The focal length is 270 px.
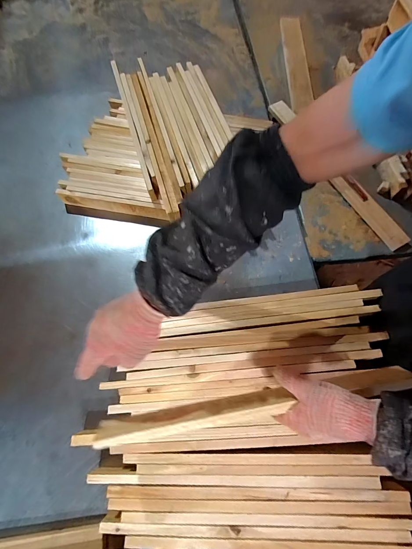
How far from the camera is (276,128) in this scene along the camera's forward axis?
0.284m

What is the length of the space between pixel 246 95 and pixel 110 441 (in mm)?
982

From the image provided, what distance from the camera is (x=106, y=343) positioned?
0.346 metres

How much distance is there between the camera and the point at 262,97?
0.865m

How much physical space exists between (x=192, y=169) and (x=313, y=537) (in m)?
0.730

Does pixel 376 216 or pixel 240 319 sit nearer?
pixel 240 319

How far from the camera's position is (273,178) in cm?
28.3

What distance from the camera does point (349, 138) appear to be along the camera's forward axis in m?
0.225

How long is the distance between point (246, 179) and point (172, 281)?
14.2 centimetres

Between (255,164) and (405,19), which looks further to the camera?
(405,19)

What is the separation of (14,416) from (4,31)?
4.499 ft

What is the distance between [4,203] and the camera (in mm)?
749

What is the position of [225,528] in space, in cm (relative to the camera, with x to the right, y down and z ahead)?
(3.1, 41.2, 43.9)

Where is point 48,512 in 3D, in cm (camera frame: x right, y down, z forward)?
(-28.9, 43.8, 49.7)

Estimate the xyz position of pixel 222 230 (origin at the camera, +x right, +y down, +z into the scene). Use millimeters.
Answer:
(19, -51, 315)

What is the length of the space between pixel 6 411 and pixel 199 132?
767 millimetres

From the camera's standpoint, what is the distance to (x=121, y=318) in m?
0.347

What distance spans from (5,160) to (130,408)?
819 millimetres

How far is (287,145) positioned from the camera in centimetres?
27.2

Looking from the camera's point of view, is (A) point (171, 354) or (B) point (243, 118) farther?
(B) point (243, 118)

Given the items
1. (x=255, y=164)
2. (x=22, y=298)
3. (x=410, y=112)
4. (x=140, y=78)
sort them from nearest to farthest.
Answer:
(x=410, y=112) → (x=255, y=164) → (x=22, y=298) → (x=140, y=78)

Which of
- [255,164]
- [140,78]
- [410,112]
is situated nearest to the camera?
[410,112]

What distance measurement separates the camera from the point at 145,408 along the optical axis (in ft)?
1.686
